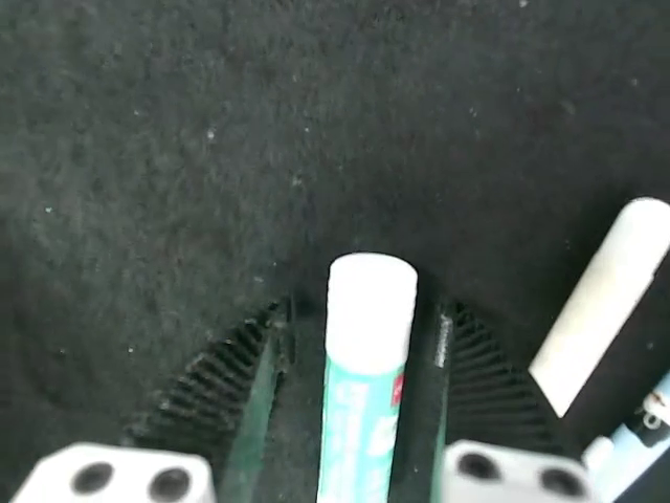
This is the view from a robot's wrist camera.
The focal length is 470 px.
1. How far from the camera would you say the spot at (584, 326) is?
approx. 11.9 cm
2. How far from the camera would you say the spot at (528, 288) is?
approx. 12.3 cm
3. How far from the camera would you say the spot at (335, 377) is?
approx. 11.3 cm
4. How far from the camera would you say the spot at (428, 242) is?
approx. 12.0 cm
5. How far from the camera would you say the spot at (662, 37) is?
approx. 10.0 cm
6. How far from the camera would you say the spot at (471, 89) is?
approx. 10.6 cm
